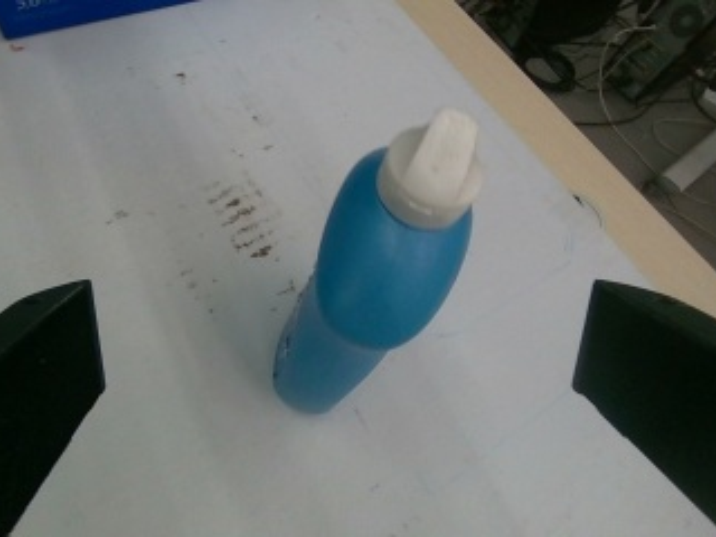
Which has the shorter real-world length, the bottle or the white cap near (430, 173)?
white cap
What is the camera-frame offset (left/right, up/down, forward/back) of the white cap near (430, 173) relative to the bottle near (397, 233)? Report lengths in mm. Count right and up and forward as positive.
8, 18, -12
